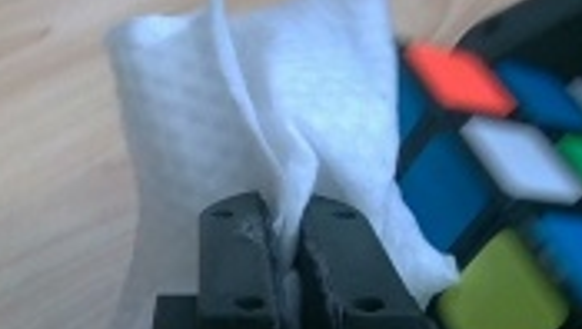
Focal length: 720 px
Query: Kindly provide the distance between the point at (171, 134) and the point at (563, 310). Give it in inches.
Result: Around 2.0 in.
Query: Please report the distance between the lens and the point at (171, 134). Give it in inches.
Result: Close to 3.5 in.
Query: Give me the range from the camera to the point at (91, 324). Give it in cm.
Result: 16.7 cm.
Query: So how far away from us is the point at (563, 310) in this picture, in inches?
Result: The depth is 3.3 in.
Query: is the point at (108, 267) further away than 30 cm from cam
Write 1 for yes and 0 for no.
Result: 0
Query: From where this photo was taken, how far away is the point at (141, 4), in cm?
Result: I'd say 25.9 cm.
